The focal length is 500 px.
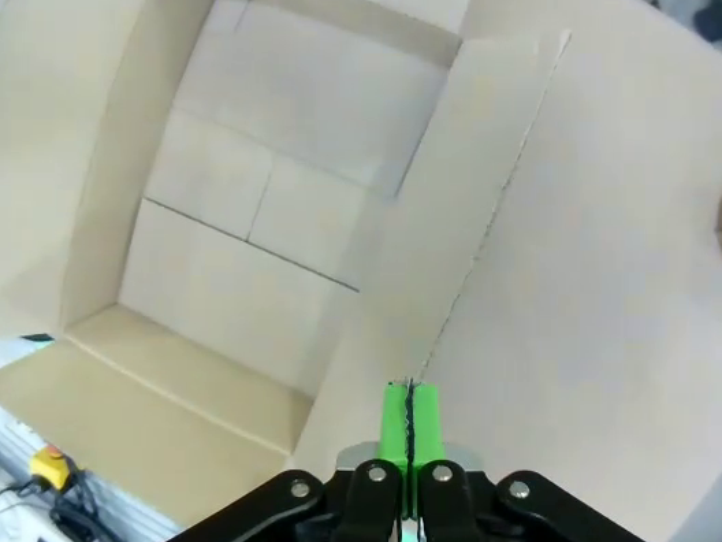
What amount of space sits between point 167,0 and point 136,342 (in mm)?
320

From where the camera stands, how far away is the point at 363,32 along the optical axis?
0.408 metres

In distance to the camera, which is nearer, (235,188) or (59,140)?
(59,140)

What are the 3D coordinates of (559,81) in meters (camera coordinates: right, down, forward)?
(0.176, -0.171, 0.396)

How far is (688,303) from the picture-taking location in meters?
0.414

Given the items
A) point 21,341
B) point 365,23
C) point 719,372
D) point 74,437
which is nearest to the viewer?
point 74,437

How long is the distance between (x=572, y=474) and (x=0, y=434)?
1027 mm

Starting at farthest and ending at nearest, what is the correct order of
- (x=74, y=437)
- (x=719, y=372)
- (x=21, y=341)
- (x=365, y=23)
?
(x=21, y=341)
(x=719, y=372)
(x=365, y=23)
(x=74, y=437)

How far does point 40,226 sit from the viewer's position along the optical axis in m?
0.351

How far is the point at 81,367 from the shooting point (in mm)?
380

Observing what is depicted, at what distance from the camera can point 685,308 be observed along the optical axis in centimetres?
41.5

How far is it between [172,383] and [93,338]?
95 millimetres

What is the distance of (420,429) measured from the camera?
0.122m

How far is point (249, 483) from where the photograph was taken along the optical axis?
0.342m

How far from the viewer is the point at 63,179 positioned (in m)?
0.354

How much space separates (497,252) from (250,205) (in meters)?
0.233

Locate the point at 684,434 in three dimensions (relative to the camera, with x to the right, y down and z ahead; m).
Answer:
(0.351, 0.177, 0.438)

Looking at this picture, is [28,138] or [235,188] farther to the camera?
[235,188]

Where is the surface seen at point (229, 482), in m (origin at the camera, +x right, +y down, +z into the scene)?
(-0.099, 0.155, 0.334)

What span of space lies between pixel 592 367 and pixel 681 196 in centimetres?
18.8

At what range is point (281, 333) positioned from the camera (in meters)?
0.482

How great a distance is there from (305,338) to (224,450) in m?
0.146

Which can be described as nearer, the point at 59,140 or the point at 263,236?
the point at 59,140
